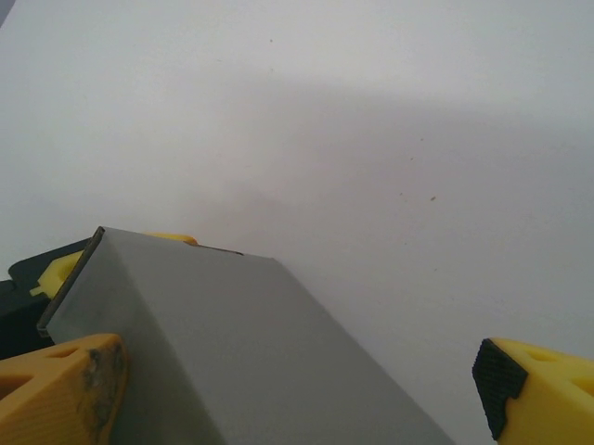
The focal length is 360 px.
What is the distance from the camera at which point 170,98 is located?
0.892ft

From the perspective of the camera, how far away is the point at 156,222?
0.797 ft

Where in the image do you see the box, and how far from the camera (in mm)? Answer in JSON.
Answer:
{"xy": [241, 343], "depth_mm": 107}

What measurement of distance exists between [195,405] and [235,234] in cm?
13.7

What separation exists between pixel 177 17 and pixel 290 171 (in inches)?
7.53

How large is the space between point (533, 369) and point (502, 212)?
9.6cm

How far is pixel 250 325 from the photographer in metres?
0.119

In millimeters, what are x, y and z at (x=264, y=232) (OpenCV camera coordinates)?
(-20, 6, 204)

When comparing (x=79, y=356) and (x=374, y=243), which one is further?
(x=374, y=243)

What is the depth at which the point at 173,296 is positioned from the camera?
10.8 cm

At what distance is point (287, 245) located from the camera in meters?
0.195

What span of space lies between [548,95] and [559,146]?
0.081 feet

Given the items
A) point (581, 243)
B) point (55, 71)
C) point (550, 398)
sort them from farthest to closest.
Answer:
point (55, 71)
point (581, 243)
point (550, 398)

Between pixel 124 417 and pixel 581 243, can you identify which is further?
pixel 581 243

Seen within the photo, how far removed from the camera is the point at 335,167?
7.67 inches

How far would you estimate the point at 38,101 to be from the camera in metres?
0.363

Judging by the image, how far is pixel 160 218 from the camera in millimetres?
243

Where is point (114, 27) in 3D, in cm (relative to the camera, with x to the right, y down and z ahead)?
(-17.2, -18.2, 33.6)
